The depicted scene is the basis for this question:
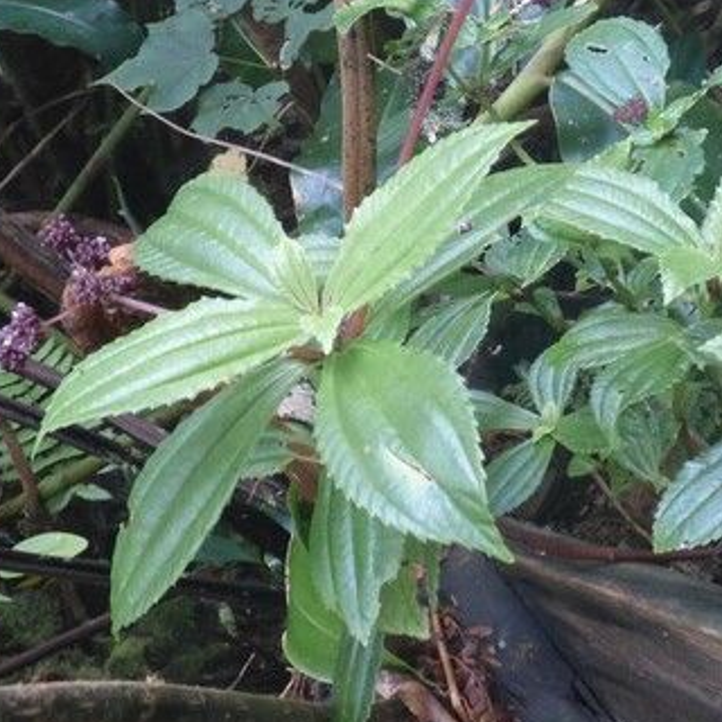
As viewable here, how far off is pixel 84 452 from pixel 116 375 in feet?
1.81

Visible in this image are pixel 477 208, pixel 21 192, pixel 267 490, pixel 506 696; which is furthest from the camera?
pixel 21 192

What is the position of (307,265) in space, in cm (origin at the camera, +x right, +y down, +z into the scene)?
(-2, -4, 48)

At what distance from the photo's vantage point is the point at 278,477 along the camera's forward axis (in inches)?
34.9

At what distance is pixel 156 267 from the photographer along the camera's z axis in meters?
0.52

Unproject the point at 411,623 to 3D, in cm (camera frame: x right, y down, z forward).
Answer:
(3, 14, 57)

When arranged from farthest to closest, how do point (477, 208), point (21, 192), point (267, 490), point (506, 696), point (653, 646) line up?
point (21, 192) > point (267, 490) > point (506, 696) > point (653, 646) > point (477, 208)

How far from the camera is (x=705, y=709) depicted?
0.57 m

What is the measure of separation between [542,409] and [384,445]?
0.24 m

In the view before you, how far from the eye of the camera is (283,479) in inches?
34.6

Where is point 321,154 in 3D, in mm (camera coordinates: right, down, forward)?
(-38, -202, 1065)

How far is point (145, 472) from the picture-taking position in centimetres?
50

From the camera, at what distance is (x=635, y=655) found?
2.07 ft

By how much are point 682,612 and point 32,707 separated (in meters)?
0.33

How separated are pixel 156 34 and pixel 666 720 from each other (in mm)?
830

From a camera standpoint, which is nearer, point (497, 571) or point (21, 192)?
point (497, 571)

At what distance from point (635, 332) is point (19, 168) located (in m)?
1.02

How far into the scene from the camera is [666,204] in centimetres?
56

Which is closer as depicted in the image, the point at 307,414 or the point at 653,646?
the point at 653,646

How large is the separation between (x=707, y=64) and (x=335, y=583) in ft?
3.25

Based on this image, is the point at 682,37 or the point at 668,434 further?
the point at 682,37

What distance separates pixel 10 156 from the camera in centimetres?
157

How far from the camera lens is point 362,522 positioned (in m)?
0.51
